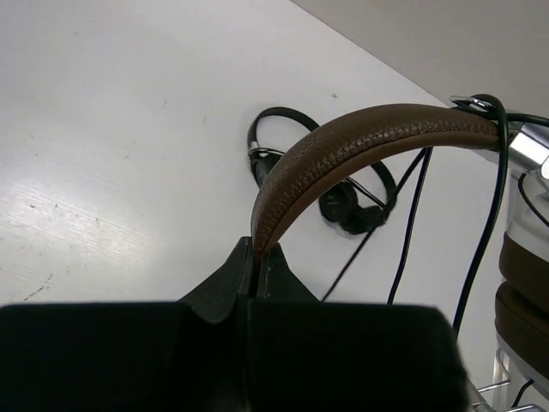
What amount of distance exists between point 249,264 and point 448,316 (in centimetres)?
69.0

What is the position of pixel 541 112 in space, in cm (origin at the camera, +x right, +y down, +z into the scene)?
(58.0, -20.9, 72.3)

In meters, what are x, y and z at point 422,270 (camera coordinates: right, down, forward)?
(0.292, 0.122, 0.662)

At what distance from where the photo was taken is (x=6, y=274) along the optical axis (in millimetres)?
400

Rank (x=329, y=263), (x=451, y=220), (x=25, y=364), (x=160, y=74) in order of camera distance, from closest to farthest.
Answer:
1. (x=25, y=364)
2. (x=160, y=74)
3. (x=329, y=263)
4. (x=451, y=220)

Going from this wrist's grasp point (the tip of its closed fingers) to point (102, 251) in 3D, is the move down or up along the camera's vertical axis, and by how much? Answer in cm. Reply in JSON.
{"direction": "down", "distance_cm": 4.0}

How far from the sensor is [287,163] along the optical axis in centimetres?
11.5

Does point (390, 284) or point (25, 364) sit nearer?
point (25, 364)

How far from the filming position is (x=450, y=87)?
73.2 centimetres

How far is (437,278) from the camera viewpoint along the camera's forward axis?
2.213 ft

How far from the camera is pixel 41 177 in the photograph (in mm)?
432

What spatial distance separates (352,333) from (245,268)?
76 mm

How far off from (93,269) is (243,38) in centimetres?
45.1

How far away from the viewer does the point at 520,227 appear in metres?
0.16

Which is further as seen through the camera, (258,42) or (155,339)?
(258,42)

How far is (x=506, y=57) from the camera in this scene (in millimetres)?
627

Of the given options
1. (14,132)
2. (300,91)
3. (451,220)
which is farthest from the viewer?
(451,220)

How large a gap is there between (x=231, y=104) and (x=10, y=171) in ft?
1.06

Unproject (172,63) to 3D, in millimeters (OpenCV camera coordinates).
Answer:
(-162, -232, 532)

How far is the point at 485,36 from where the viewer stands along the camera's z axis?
1.968ft

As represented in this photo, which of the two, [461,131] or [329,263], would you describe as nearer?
[461,131]

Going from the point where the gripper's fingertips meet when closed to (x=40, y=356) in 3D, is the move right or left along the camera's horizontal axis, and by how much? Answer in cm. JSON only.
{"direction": "left", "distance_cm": 1.6}

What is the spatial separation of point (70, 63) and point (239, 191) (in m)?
0.30

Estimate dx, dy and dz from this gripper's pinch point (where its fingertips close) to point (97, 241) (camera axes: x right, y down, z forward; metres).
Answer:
(-0.229, 0.026, 0.296)

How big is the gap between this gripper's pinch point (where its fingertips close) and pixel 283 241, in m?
0.41

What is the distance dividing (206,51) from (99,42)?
0.16 meters

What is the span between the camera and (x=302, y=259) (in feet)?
1.84
